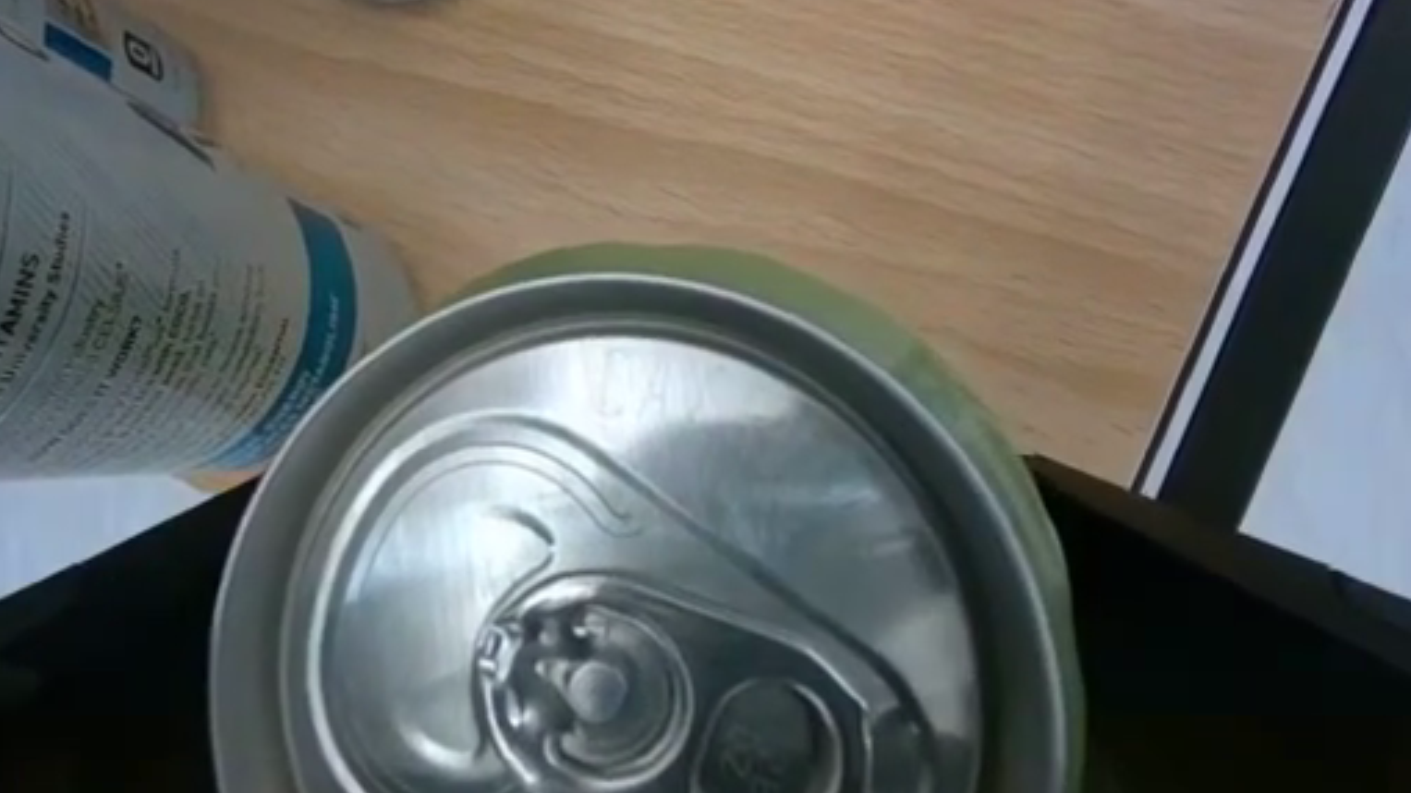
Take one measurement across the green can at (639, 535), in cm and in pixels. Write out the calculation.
Real size ≈ 6.5 cm
Opposite edges: (237, 535), (1054, 535)
Size in pixels = 1054 - 237 = 817 px
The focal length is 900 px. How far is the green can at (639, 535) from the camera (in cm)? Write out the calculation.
Distance = focal length · real size / size in pixels = 900 · 6.5 / 817 = 7.2 cm
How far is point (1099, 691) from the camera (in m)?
0.086
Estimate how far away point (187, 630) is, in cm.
7.5
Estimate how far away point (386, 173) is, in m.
0.205
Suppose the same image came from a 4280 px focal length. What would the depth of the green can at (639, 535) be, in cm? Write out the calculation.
Distance = focal length · real size / size in pixels = 4280 · 6.5 / 817 = 34.1 cm
